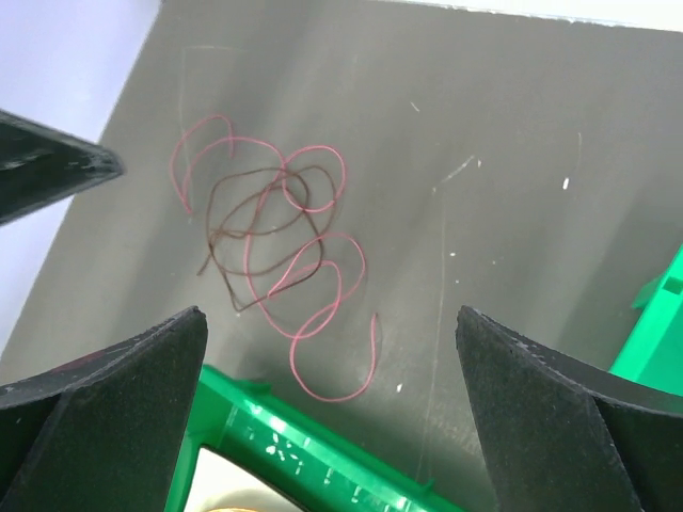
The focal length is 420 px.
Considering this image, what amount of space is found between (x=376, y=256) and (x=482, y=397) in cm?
22.2

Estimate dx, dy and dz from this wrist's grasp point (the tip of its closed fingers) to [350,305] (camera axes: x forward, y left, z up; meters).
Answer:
(0.193, -0.011, -0.017)

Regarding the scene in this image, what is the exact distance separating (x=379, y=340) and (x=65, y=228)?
480mm

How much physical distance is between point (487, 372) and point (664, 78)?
0.889 feet

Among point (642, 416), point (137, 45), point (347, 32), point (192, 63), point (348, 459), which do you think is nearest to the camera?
point (642, 416)

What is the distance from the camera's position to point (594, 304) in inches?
10.37

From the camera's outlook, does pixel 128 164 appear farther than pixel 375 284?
Yes

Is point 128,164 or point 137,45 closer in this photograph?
point 128,164

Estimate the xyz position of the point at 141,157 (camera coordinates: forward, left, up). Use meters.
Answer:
(0.513, 0.247, 0.126)

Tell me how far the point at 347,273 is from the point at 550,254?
15.3 cm

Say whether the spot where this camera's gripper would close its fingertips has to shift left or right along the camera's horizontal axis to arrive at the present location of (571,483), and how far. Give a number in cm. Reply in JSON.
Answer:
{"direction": "right", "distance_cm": 4.7}

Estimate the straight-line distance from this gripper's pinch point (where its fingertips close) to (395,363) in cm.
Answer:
18.2

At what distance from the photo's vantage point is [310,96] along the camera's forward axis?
1.328 feet

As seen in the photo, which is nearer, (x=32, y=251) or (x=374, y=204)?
(x=374, y=204)

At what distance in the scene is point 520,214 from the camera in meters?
0.295

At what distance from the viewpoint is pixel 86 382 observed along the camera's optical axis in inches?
3.17

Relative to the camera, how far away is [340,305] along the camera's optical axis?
0.346 metres

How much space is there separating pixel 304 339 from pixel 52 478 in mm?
290

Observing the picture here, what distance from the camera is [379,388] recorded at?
1.044ft

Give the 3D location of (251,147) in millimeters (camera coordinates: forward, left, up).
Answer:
(428, 92, 115)

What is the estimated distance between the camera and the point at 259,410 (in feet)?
0.948

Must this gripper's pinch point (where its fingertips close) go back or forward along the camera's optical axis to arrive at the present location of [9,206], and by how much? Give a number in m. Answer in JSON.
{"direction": "forward", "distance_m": 0.063}

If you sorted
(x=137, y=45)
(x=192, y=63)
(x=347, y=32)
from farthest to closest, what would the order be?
(x=137, y=45), (x=192, y=63), (x=347, y=32)

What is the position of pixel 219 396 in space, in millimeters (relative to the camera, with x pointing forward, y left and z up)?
(351, 103, -115)

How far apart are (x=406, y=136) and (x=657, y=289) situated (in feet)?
0.713

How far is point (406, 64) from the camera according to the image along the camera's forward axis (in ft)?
1.186

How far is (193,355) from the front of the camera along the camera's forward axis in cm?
13.4
